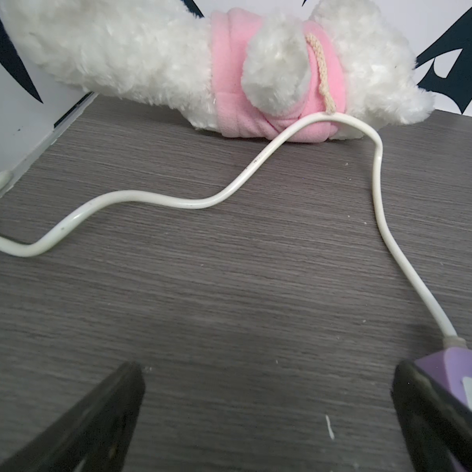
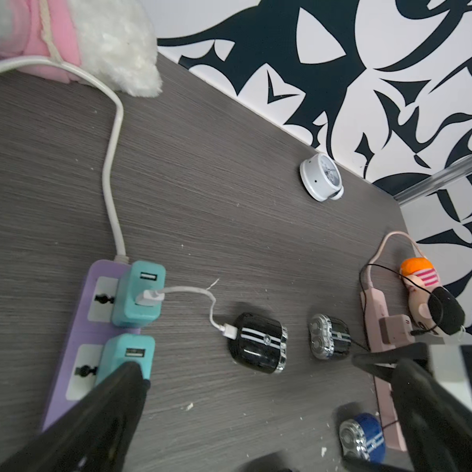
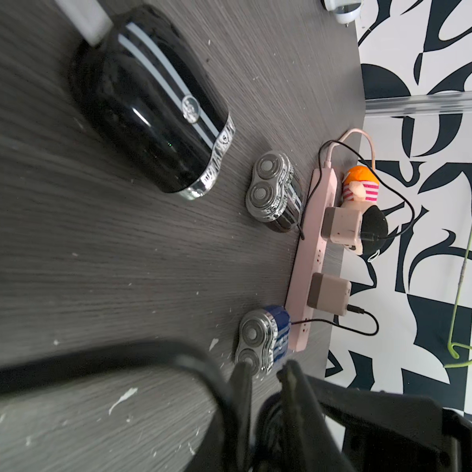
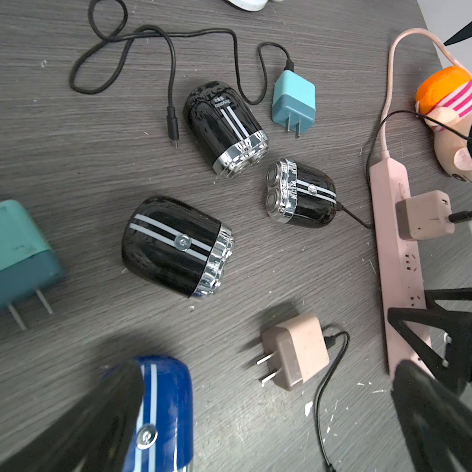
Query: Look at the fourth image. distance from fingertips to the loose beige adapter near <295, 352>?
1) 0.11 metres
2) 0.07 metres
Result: 1)
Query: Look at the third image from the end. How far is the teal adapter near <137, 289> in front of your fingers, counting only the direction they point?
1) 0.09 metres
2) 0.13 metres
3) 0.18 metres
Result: 1)
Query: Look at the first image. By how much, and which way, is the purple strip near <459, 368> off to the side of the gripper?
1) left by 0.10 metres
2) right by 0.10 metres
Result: 2)
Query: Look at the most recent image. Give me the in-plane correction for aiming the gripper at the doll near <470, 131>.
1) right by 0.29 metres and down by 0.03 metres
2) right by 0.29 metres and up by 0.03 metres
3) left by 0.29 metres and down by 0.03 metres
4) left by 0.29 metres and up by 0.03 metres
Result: 2)
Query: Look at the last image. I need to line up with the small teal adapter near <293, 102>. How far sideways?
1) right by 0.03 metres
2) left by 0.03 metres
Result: 1)
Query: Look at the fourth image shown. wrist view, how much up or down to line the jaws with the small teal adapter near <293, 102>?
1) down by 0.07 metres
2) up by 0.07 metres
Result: 2)
